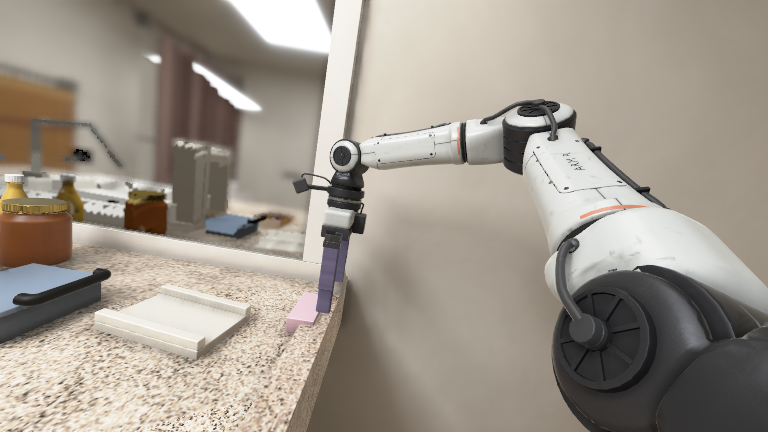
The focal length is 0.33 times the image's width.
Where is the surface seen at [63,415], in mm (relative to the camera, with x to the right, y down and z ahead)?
(-340, 212, 295)

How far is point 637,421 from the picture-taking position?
11.7cm

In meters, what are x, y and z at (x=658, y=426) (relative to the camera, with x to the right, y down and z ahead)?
(0.105, 0.081, 0.107)

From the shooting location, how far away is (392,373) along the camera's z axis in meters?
0.79

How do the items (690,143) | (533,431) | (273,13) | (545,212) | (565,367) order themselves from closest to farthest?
(565,367), (545,212), (273,13), (690,143), (533,431)

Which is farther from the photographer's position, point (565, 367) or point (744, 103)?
point (744, 103)

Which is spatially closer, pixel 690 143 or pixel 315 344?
pixel 315 344

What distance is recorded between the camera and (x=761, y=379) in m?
0.09

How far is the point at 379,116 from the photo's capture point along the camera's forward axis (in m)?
0.69

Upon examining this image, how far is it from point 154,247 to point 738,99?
1.49 metres

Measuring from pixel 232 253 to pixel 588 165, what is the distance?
755mm

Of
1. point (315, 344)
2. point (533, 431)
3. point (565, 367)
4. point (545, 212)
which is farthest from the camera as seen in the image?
point (533, 431)

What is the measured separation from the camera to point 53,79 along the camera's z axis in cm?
67.0

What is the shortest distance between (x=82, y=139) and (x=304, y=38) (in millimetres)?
607

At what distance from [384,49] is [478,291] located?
657 mm

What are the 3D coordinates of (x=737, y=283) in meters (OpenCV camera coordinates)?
(0.172, 0.033, 0.135)

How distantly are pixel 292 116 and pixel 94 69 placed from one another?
1.584ft

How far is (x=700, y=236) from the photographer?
0.15 metres

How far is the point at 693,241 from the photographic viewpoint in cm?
15.0

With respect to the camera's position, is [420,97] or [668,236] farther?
[420,97]

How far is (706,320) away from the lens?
0.380ft

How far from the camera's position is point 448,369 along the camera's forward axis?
78.6 cm

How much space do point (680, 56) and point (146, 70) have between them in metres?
1.26
